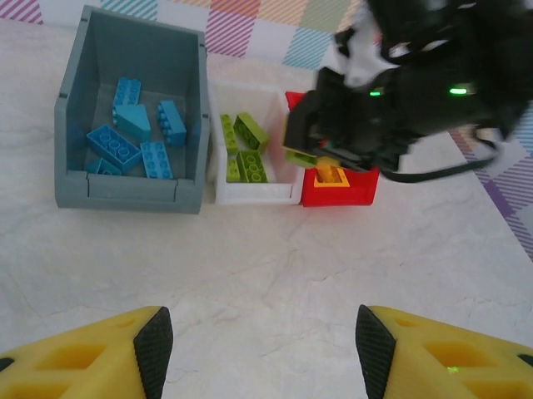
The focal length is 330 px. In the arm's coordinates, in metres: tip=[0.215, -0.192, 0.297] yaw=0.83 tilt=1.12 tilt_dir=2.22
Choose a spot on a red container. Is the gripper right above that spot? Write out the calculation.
Red container: pixel (360, 194)
Going straight down, the gripper lands: below the picture
Error right in the picture ≈ 0.239 m
Error up in the picture ≈ 0.270 m
Picture right, in the arm's axes = (cos(yaw), sin(yaw)) = (cos(0.83), sin(0.83)) = (0.675, 0.738)
Picture up, in the arm's axes = (-sin(yaw), cos(yaw)) = (-0.738, 0.675)
Move = error right × picture right + error up × picture up = 0.239 × (0.675, 0.738) + 0.270 × (-0.738, 0.675) = (-0.038, 0.359) m
New position = tip + move = (0.215, -0.192) + (-0.038, 0.359) = (0.177, 0.167) m
Distance to move = √((-0.038)² + 0.359²) = 0.361 m
Lined up (within 0.02 m)? 0.361 ≥ 0.02, so no
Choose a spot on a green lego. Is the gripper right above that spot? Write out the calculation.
Green lego: pixel (246, 128)
Going straight down, the gripper lands: below the picture
Error right in the picture ≈ 0.063 m
Error up in the picture ≈ 0.365 m
Picture right, in the arm's axes = (cos(yaw), sin(yaw)) = (cos(0.83), sin(0.83)) = (0.675, 0.738)
Picture up, in the arm's axes = (-sin(yaw), cos(yaw)) = (-0.738, 0.675)
Move = error right × picture right + error up × picture up = 0.063 × (0.675, 0.738) + 0.365 × (-0.738, 0.675) = (-0.227, 0.293) m
New position = tip + move = (0.215, -0.192) + (-0.227, 0.293) = (-0.012, 0.101) m
Distance to move = √((-0.227)² + 0.293²) = 0.371 m
Lined up (within 0.02 m)? 0.371 ≥ 0.02, so no
